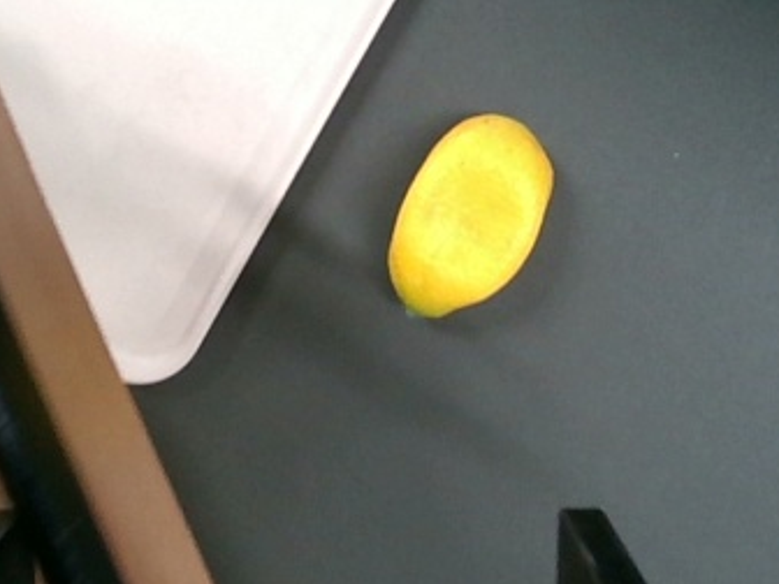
Compared to 3.1cm, is the yellow lemon wider?
=> yes
Work out how far the yellow lemon is from the camera's viewpoint. Measure in centimeters.
=> roughly 34.6cm
Give me the longest visible dimension of the yellow lemon. Measure in centimeters.
=> roughly 8.5cm
